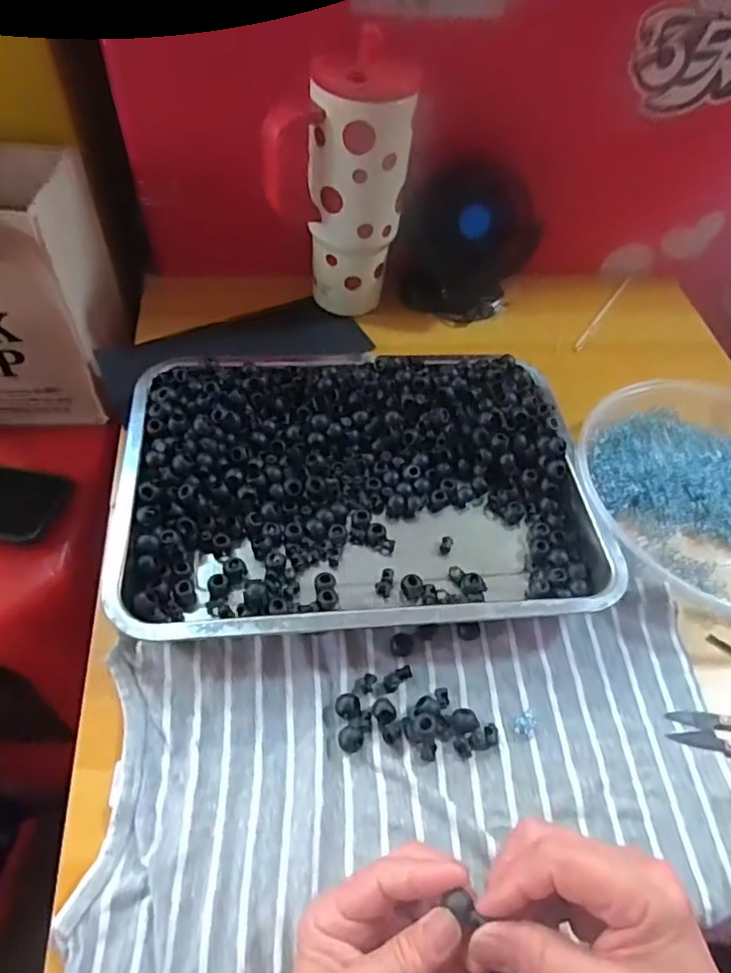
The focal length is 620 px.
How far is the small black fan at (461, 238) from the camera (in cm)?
60.9
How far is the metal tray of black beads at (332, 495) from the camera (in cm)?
47.6
